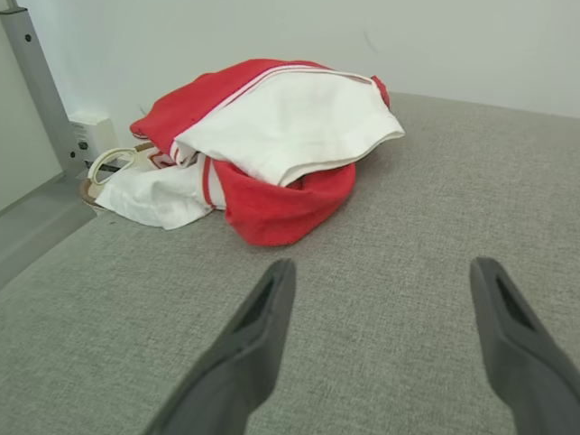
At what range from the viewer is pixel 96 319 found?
0.772 feet

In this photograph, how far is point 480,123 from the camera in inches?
14.34

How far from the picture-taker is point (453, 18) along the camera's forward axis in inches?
20.95

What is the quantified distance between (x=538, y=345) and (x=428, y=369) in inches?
4.69

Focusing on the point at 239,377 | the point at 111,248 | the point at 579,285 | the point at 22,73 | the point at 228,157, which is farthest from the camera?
the point at 22,73

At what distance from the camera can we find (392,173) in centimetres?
29.9

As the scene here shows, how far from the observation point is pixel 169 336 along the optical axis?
218mm

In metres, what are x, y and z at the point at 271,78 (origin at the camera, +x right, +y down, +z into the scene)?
(-0.011, -0.087, 0.284)

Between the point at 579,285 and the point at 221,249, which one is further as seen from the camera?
the point at 221,249

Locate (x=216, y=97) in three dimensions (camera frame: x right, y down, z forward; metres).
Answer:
(-0.047, -0.078, 0.304)

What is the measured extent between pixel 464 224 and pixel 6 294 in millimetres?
262

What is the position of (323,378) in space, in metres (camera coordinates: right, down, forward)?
(0.014, 0.068, 0.186)

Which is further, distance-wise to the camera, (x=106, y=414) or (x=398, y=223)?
(x=398, y=223)

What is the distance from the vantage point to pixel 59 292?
0.26m

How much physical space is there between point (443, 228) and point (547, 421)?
7.46 inches

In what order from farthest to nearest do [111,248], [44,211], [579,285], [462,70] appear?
1. [44,211]
2. [462,70]
3. [111,248]
4. [579,285]

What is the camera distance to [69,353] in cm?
22.3

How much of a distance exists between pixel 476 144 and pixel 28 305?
0.30 meters

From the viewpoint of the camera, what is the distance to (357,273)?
0.741 feet

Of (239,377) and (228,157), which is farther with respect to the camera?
(228,157)

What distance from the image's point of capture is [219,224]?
0.28 metres

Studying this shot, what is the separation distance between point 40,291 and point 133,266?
51 mm

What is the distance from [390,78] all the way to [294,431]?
1.753ft
